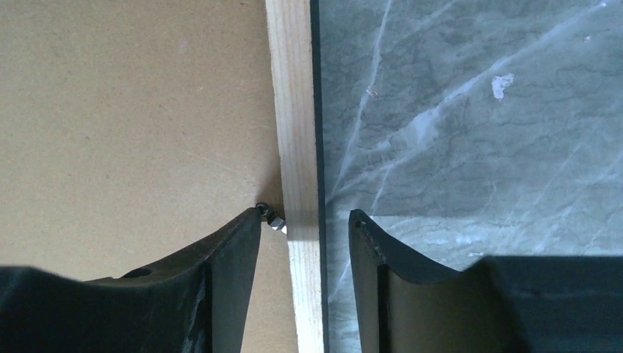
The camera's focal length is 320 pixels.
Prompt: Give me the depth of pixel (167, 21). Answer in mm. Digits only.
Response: 130

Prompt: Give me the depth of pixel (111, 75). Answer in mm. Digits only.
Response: 144

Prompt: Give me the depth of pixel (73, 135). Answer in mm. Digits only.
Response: 161

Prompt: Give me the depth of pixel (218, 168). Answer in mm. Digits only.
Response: 157

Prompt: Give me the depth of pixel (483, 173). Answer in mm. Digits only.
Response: 139

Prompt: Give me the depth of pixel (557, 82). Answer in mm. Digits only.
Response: 120

